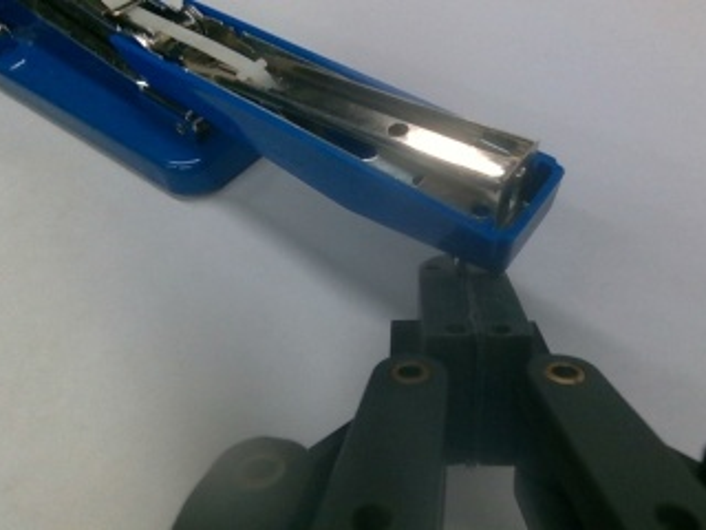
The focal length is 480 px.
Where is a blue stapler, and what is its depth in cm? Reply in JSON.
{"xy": [195, 93], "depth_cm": 11.4}
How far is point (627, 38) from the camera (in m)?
0.187
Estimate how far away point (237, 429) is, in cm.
10.1
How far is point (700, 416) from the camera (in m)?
0.108
